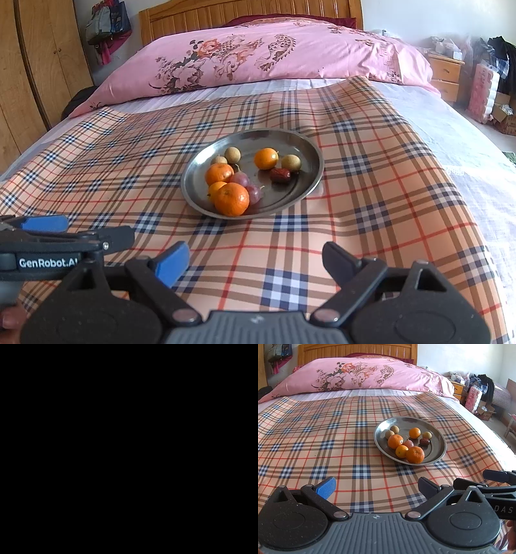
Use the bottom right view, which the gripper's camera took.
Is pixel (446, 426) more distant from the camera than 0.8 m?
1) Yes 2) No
2
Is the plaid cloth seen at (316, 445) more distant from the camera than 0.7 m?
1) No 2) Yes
1
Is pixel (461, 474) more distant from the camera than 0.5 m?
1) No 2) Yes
1
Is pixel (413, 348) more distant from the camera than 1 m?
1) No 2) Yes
2
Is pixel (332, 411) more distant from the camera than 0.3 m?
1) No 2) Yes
2
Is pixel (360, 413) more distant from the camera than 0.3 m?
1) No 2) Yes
2
